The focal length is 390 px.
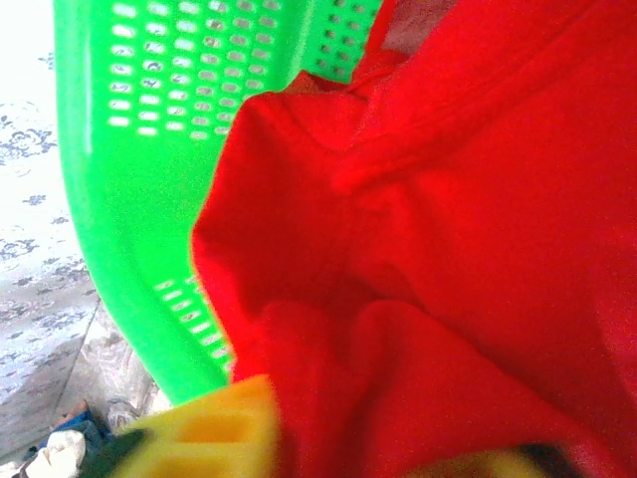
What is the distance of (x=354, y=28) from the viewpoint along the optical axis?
17.3 cm

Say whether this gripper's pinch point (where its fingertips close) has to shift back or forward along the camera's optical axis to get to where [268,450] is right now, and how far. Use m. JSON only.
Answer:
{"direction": "back", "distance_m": 0.034}

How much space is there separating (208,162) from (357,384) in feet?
0.487

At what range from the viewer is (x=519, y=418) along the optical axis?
6.3cm

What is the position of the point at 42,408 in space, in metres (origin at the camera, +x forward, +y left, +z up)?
(0.675, 0.487, -0.297)

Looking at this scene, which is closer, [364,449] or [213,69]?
[364,449]

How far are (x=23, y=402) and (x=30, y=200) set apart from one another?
1.655ft

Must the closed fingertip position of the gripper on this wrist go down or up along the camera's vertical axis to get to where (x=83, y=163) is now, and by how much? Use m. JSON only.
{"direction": "up", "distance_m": 0.068}

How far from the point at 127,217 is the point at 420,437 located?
0.159 meters

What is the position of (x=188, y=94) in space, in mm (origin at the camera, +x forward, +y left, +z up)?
(177, 60, 67)

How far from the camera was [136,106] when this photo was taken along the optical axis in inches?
6.56

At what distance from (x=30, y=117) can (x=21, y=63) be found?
36 millimetres

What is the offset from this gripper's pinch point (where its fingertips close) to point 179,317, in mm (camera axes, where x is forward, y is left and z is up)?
(69, 60, 3)

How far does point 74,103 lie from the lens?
15.6 centimetres

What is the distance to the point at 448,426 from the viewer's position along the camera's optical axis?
0.064 m

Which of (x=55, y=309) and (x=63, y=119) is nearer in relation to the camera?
(x=63, y=119)

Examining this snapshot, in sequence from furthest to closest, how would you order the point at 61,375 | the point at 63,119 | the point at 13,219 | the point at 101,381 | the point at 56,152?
the point at 61,375
the point at 101,381
the point at 13,219
the point at 56,152
the point at 63,119

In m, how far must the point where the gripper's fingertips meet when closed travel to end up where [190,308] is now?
0.093

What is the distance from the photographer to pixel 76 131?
16.1cm

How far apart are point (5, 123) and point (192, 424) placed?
0.236 meters

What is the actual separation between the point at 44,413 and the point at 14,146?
68.2cm

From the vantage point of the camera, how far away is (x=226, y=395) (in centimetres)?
7.6

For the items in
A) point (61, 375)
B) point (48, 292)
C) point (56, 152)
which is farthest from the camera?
point (61, 375)

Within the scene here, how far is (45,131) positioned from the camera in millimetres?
235

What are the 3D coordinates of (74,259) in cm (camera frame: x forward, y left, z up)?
(36.2, 23.1, -1.9)

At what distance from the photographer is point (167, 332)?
15.6 cm

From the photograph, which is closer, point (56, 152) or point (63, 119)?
point (63, 119)
